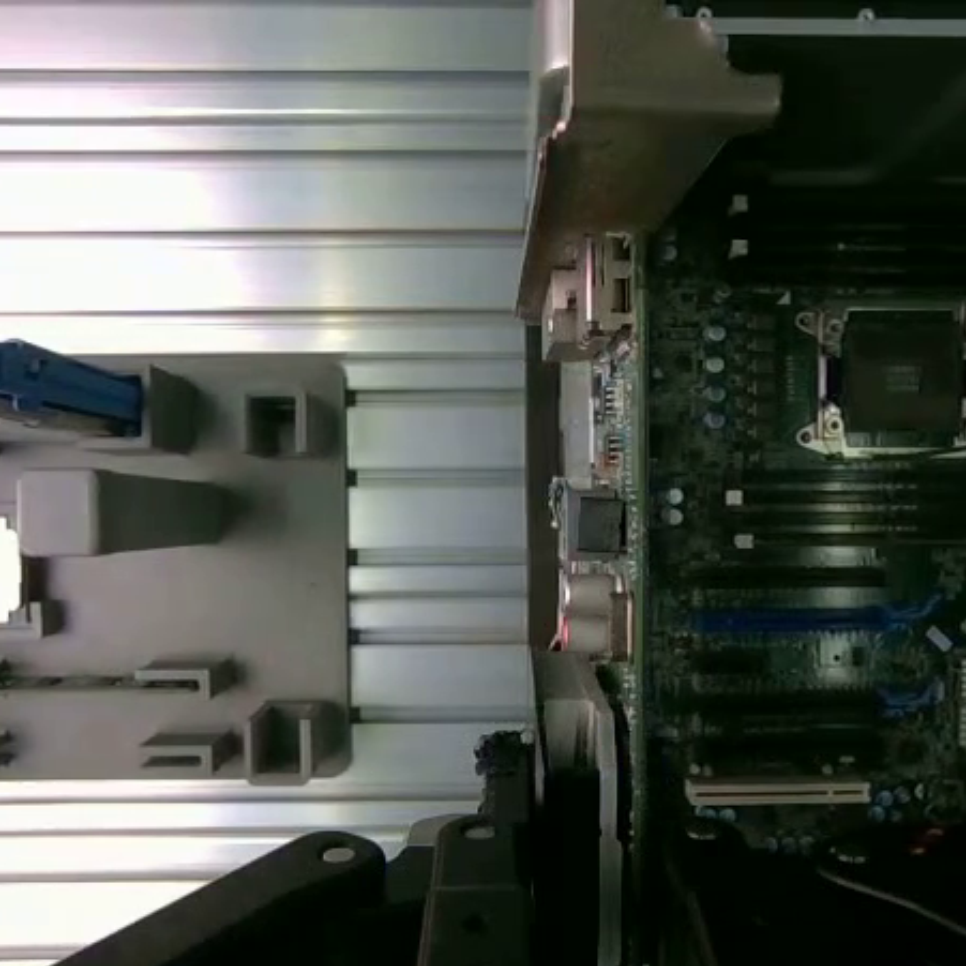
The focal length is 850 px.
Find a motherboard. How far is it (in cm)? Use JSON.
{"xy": [870, 427], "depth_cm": 40.5}
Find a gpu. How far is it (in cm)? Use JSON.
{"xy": [577, 857], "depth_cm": 12.2}
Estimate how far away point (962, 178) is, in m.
0.400
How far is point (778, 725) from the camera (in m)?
0.409
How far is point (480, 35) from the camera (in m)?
0.414
